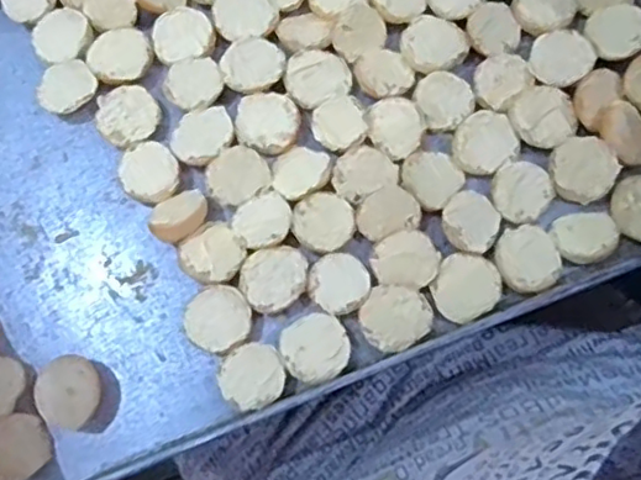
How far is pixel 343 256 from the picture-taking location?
0.459 metres

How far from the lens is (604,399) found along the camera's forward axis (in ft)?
1.308

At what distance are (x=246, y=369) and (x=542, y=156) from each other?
23.6 centimetres

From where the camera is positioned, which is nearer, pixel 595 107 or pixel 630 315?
pixel 595 107

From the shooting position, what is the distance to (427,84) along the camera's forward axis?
1.556 ft

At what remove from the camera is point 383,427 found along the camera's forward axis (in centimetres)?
49.5

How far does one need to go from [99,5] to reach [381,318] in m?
0.295

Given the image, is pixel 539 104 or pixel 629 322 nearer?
pixel 539 104

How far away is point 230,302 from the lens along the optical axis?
0.454 m

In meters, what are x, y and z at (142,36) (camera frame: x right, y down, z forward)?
(-0.128, -0.147, 0.490)

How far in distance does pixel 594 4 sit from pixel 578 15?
12 millimetres

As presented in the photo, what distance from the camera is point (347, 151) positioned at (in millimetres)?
472

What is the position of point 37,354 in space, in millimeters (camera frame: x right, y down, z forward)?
(-185, 74, 466)

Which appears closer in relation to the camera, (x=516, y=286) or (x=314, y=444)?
(x=516, y=286)

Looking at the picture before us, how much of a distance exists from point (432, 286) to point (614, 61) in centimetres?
19.4

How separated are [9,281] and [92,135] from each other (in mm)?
115

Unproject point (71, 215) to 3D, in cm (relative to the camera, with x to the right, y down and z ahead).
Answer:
(-17.4, -1.8, 48.6)

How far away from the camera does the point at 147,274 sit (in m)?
0.476

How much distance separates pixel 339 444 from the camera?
49.9 centimetres

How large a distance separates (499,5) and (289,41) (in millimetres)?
148

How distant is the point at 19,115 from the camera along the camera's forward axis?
49.8 cm
